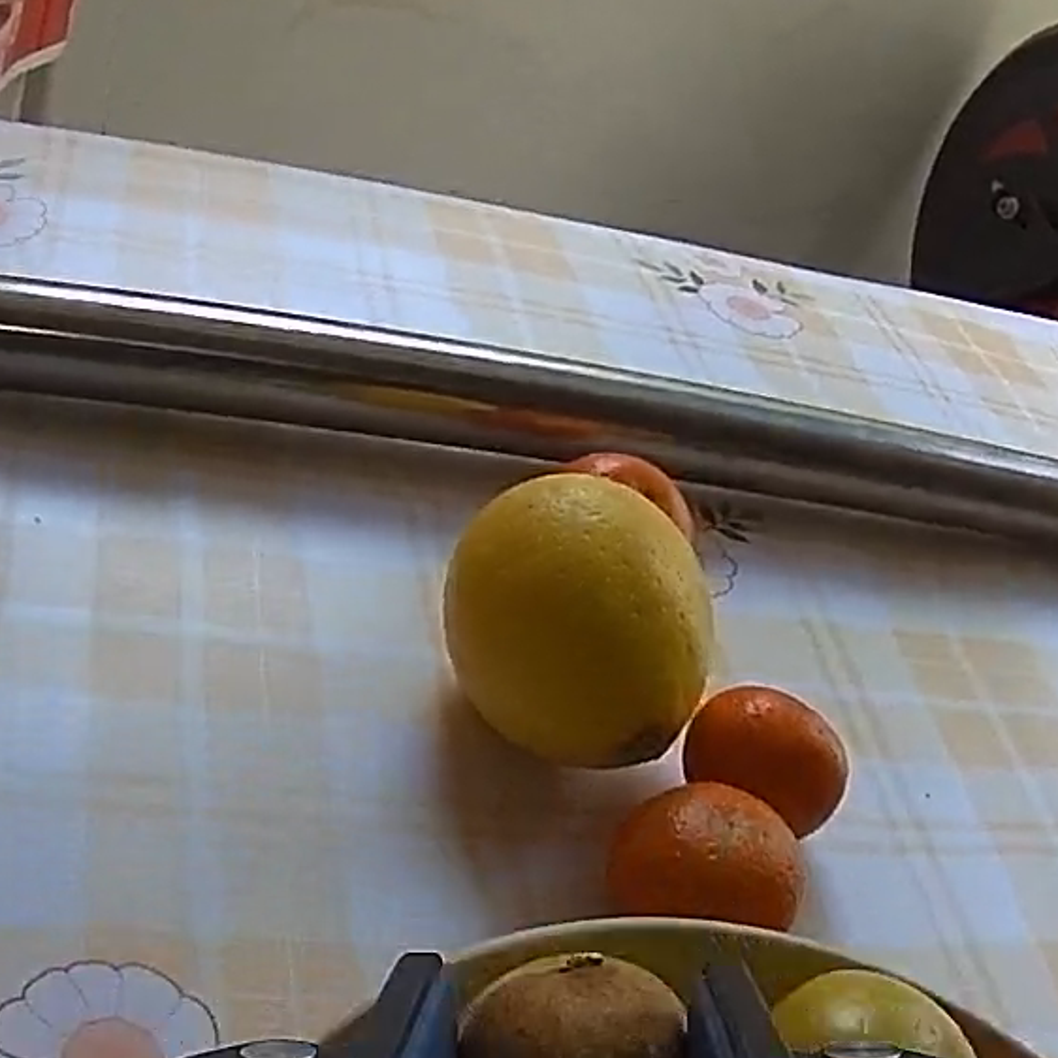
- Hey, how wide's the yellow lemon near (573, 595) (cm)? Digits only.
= 5.3
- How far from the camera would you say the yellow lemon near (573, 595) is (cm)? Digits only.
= 27.1
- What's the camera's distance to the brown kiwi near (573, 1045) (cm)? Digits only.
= 13.7
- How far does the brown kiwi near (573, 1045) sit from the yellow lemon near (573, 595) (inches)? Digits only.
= 5.7
